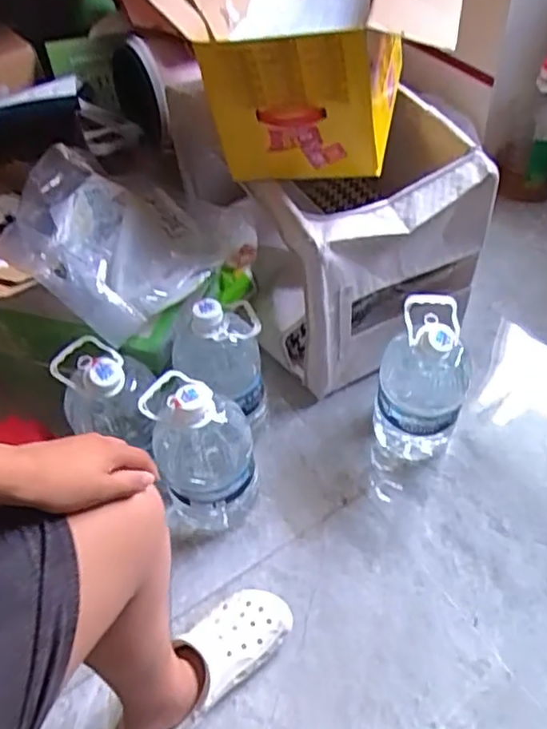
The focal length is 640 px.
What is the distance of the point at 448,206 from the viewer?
1.068 meters

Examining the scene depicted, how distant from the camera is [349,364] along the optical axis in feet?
4.196

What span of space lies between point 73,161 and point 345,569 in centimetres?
81.9

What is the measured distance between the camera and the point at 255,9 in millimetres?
1195

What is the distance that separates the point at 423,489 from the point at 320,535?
211 mm

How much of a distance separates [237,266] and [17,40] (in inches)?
27.53

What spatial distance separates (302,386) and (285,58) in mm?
631

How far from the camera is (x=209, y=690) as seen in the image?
916mm

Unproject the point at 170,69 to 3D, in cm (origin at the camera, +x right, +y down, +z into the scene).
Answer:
(-20.5, -60.0, 131.4)

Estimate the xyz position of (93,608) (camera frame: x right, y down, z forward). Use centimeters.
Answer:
(-16.3, 22.4, 59.5)

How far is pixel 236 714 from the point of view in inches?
38.01

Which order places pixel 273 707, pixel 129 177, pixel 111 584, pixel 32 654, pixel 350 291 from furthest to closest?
1. pixel 129 177
2. pixel 350 291
3. pixel 273 707
4. pixel 111 584
5. pixel 32 654

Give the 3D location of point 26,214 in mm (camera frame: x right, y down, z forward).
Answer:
(-402, -246, 1081)

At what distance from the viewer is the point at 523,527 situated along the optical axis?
1112mm

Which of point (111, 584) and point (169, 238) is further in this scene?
point (169, 238)

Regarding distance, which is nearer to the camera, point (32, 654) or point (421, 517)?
point (32, 654)

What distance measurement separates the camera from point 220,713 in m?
0.968

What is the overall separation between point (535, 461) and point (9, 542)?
986 millimetres

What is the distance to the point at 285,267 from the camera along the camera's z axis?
1.406 metres

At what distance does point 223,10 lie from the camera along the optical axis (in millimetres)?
1009

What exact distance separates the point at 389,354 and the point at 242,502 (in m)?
0.388

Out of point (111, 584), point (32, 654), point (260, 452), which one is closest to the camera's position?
point (32, 654)

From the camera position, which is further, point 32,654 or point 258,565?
point 258,565
